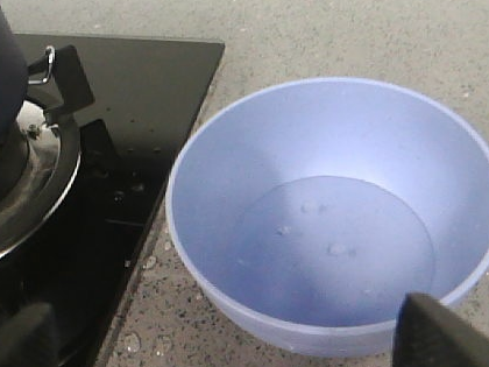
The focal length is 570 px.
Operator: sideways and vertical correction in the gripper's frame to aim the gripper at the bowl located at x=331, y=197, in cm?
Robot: right: 6; down: 5
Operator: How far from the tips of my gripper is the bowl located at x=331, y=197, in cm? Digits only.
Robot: 22
